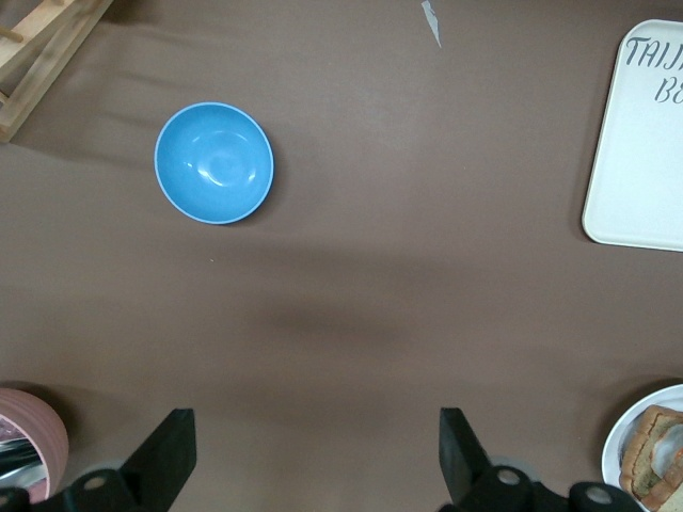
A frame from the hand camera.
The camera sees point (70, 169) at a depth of 515 millimeters.
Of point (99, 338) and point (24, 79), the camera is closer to point (24, 79).
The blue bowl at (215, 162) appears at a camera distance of 502 millimeters.
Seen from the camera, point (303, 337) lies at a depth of 562 millimeters.
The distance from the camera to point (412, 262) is 542 millimeters.
